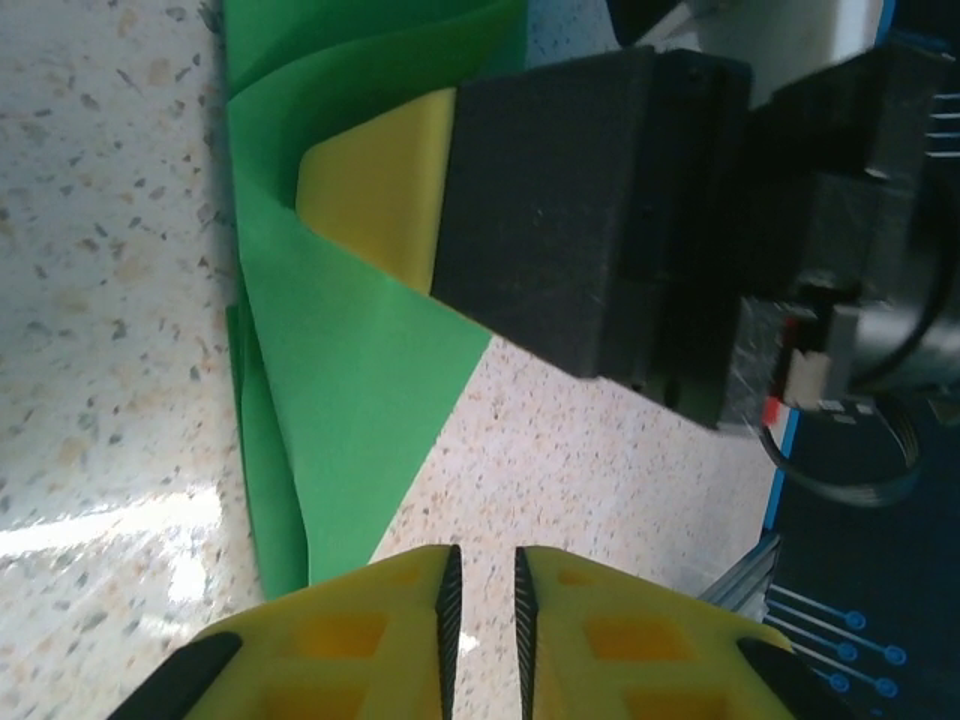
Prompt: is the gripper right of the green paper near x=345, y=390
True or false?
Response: True.

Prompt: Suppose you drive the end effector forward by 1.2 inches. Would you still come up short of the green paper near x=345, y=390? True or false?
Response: True.

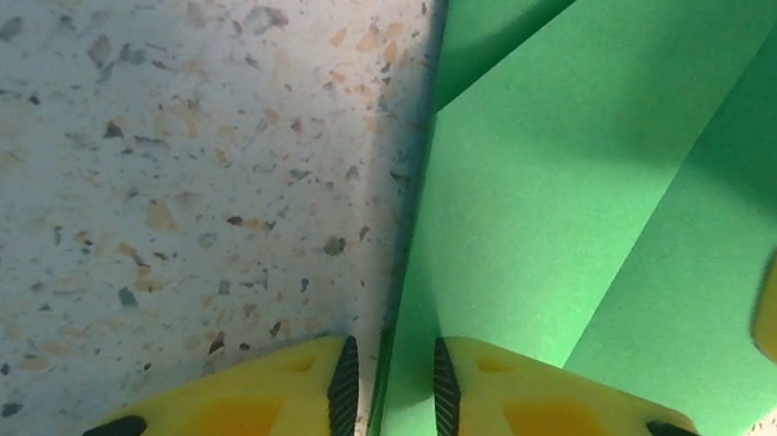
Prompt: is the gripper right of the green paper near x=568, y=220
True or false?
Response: False.

